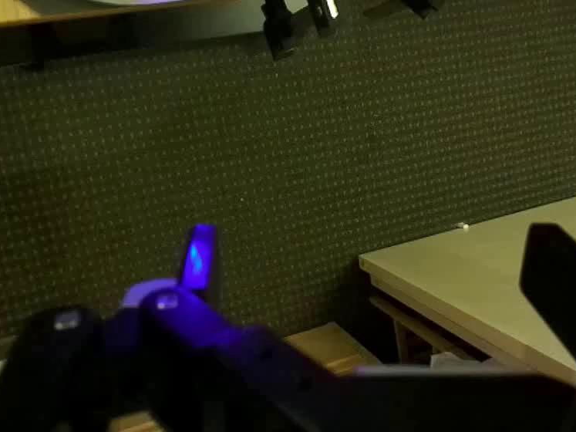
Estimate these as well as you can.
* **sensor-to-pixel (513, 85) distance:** 1.5 m
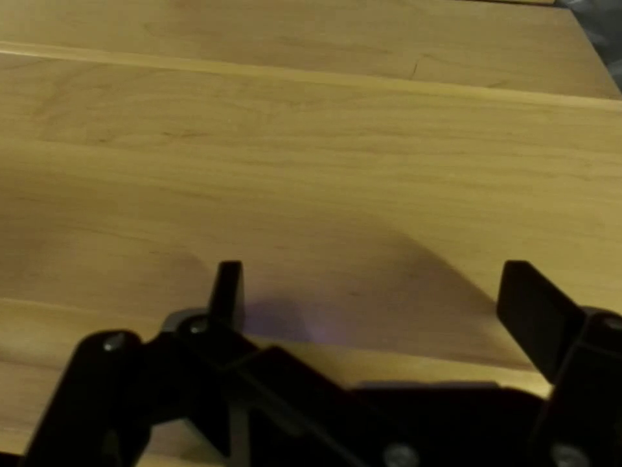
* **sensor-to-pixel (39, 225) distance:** 0.2 m
